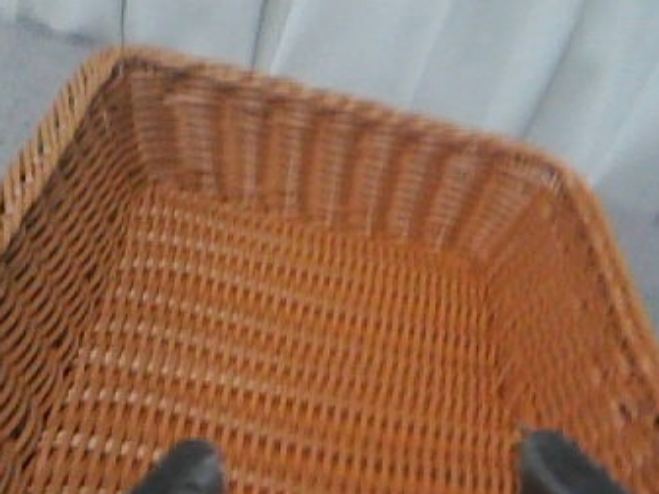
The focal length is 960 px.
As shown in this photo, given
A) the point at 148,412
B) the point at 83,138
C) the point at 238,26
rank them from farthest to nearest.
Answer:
the point at 238,26, the point at 83,138, the point at 148,412

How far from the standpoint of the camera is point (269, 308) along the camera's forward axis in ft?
1.30

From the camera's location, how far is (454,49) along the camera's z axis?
0.58 meters

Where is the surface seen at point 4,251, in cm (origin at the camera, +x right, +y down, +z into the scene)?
(-9.9, 0.2, 30.2)

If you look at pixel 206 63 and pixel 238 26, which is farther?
pixel 238 26

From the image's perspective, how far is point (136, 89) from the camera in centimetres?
44.4

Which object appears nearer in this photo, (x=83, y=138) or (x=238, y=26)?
(x=83, y=138)

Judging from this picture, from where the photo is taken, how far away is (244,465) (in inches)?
12.54

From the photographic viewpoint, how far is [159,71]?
0.45m

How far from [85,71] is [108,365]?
141 mm

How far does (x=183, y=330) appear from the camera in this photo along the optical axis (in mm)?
369

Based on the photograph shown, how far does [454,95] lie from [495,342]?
225mm

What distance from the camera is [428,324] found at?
0.42 meters

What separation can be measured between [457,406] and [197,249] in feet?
0.43

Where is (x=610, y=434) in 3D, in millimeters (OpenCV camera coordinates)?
(98, 65, 332)

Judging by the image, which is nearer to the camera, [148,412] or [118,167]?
[148,412]

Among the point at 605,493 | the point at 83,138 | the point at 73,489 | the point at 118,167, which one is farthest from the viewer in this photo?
the point at 118,167

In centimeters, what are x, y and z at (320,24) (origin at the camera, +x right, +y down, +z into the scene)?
(-0.5, -13.2, 58.1)

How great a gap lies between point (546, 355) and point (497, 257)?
9.0 centimetres

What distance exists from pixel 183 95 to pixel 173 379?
157mm

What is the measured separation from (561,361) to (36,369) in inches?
7.69

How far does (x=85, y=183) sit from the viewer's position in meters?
0.38

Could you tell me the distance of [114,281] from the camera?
1.255 ft
